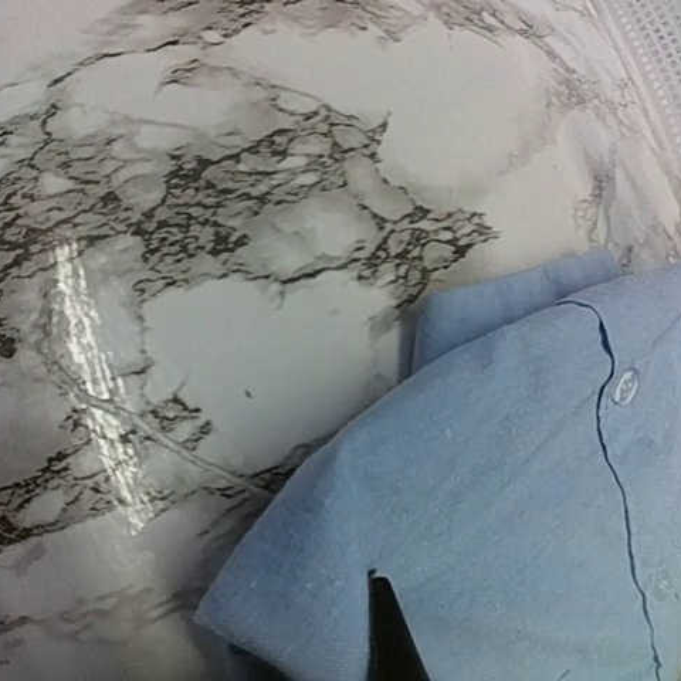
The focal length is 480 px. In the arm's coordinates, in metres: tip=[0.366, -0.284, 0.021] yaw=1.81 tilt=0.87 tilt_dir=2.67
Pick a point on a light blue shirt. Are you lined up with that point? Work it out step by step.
Light blue shirt: at (528, 490)
Where the gripper would land if lowered vertically: (327, 585)
Error right in the picture: about 0.073 m
Error up in the picture: about 0.016 m
Picture right, in the arm's axes = (cos(yaw), sin(yaw)) = (cos(1.81), sin(1.81)) = (-0.237, 0.972)
Picture up, in the arm's axes = (-sin(yaw), cos(yaw)) = (-0.972, -0.237)
Move = error right * picture right + error up * picture up = 0.073 * (-0.237, 0.972) + 0.016 * (-0.972, -0.237) = (-0.033, 0.067) m
Goal = tip + move = (0.366, -0.284) + (-0.033, 0.067) = (0.333, -0.217) m
Length of the move = sqrt((-0.033)^2 + 0.067^2) = 0.075 m
Lined up (within 0.02 m)? 0.075 >= 0.02, so no
